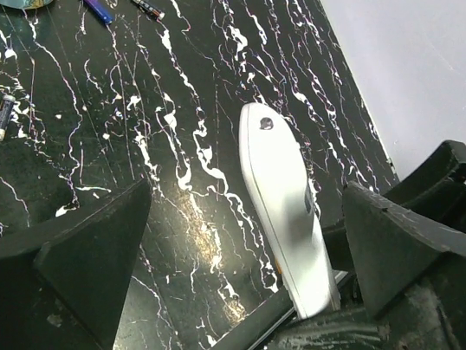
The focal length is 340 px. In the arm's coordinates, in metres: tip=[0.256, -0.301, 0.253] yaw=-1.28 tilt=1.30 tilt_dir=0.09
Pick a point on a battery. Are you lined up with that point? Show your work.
Battery: pixel (5, 109)
Spot straight below the gripper: (243, 189)
Error right in the image ≈ -0.101 m
Error up in the image ≈ 0.101 m
Image right, in the arm's axes = (cos(yaw), sin(yaw)) = (cos(-1.28), sin(-1.28)) = (0.287, -0.958)
Image up, in the arm's axes = (-sin(yaw), cos(yaw)) = (0.958, 0.287)
Move = error right · image right + error up · image up = -0.101 · (0.287, -0.958) + 0.101 · (0.958, 0.287) = (0.068, 0.126) m
Target = tip + move = (0.256, -0.301) + (0.068, 0.126) = (0.324, -0.175) m
Length of the move = √(0.068² + 0.126²) = 0.143 m
Lined up (within 0.02 m)? 0.143 ≥ 0.02, so no
